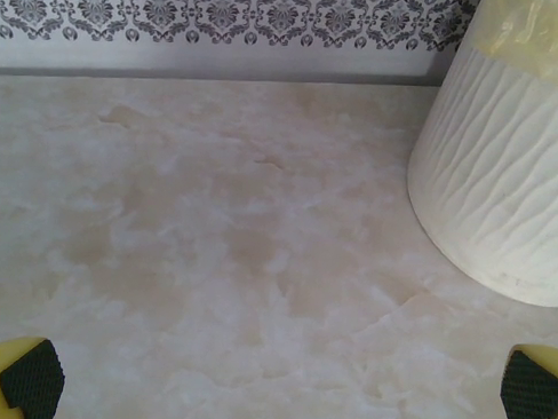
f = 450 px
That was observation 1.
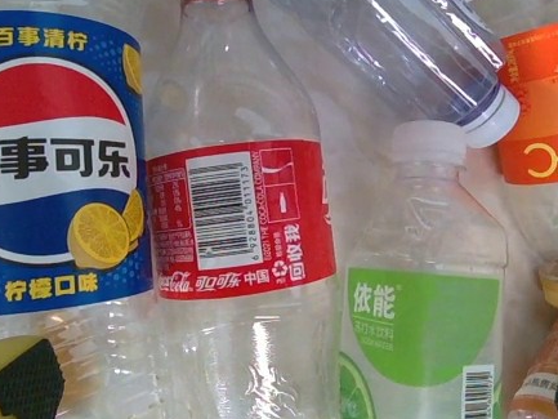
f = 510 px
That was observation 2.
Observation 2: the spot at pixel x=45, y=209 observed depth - 131 millimeters
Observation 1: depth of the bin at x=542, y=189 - 285 millimeters
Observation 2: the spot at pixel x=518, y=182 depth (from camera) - 259 millimeters
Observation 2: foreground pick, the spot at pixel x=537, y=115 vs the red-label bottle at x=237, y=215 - the red-label bottle at x=237, y=215
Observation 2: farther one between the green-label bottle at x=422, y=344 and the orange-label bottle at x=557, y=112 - the orange-label bottle
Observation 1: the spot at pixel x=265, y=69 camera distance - 497 millimeters
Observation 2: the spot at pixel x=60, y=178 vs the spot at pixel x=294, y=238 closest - the spot at pixel x=60, y=178
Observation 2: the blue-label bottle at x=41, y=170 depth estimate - 131 millimeters
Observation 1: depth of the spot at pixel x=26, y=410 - 84 millimeters
